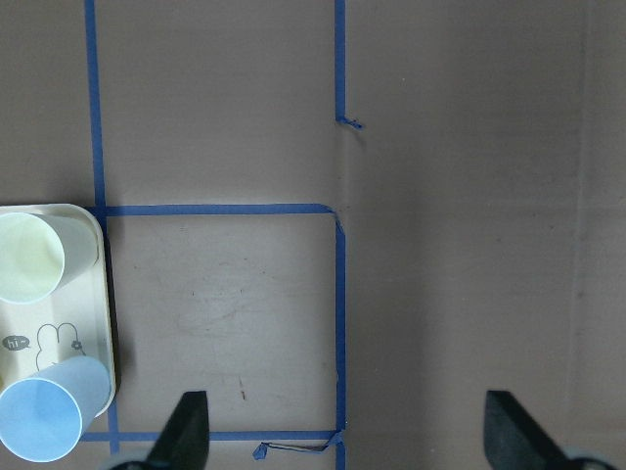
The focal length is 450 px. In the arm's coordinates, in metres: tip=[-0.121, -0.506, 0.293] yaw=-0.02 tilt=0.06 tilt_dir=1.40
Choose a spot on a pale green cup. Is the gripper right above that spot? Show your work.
Pale green cup: pixel (29, 258)
Where the gripper would land: (328, 276)
Error right in the picture ≈ -0.302 m
Error up in the picture ≈ 0.026 m
Picture right, in the arm's axes = (cos(yaw), sin(yaw)) = (cos(-0.02), sin(-0.02)) = (1.000, -0.020)
Picture up, in the arm's axes = (-sin(yaw), cos(yaw)) = (0.020, 1.000)
Move = error right × picture right + error up × picture up = -0.302 × (1.000, -0.020) + 0.026 × (0.020, 1.000) = (-0.301, 0.032) m
Target = tip + move = (-0.121, -0.506) + (-0.301, 0.032) = (-0.422, -0.474) m
Length of the move = √((-0.301)² + 0.032²) = 0.303 m
Lined up (within 0.02 m)? 0.303 ≥ 0.02, so no
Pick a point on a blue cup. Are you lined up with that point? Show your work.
Blue cup: pixel (44, 417)
Where the gripper would land: (328, 276)
Error right in the picture ≈ -0.280 m
Error up in the picture ≈ -0.128 m
Picture right, in the arm's axes = (cos(yaw), sin(yaw)) = (cos(-0.02), sin(-0.02)) = (1.000, -0.020)
Picture up, in the arm's axes = (-sin(yaw), cos(yaw)) = (0.020, 1.000)
Move = error right × picture right + error up × picture up = -0.280 × (1.000, -0.020) + (-0.128) × (0.020, 1.000) = (-0.283, -0.122) m
Target = tip + move = (-0.121, -0.506) + (-0.283, -0.122) = (-0.404, -0.628) m
Length of the move = √((-0.283)² + (-0.122)²) = 0.308 m
Lined up (within 0.02 m)? 0.308 ≥ 0.02, so no
